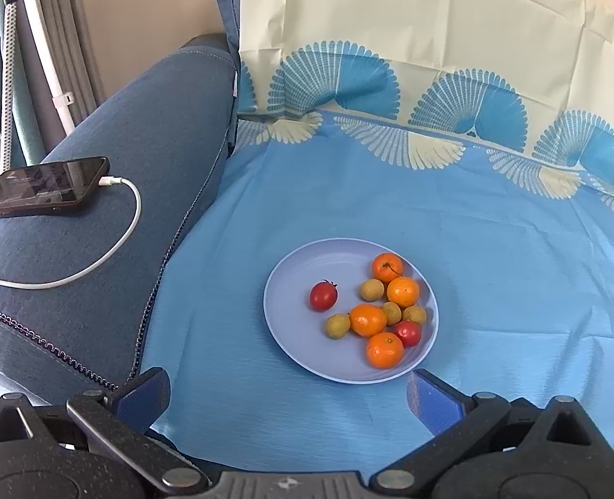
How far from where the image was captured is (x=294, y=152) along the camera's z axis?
2.018 ft

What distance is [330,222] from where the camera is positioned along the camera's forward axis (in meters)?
0.504

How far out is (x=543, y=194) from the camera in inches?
23.26

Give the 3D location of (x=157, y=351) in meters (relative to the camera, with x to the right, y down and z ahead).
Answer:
(-0.139, 0.093, 0.310)

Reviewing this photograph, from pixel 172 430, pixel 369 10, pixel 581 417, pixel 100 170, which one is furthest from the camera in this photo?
pixel 369 10

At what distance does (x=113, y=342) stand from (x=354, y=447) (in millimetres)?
239

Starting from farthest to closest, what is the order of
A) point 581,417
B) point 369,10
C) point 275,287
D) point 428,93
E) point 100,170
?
point 428,93 > point 369,10 > point 275,287 > point 100,170 > point 581,417

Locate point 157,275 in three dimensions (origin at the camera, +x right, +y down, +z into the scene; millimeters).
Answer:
(-163, 27, 375)

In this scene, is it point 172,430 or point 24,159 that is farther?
point 24,159

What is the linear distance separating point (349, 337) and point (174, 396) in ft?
0.616

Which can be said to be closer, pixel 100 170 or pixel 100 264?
pixel 100 264

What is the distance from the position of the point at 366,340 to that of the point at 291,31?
1.801 feet

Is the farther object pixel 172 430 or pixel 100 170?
pixel 100 170

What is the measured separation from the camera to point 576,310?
407mm

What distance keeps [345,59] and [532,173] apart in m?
0.432

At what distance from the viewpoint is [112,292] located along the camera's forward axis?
0.290m

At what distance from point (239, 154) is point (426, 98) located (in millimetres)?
372

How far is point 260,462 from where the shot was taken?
0.932 feet

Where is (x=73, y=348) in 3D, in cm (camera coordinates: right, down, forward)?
(-18.1, 7.3, 23.3)

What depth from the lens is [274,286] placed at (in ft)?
1.309

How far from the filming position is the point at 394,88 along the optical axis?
63.4 centimetres

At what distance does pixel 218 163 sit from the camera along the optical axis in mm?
569

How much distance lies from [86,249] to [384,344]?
290 mm
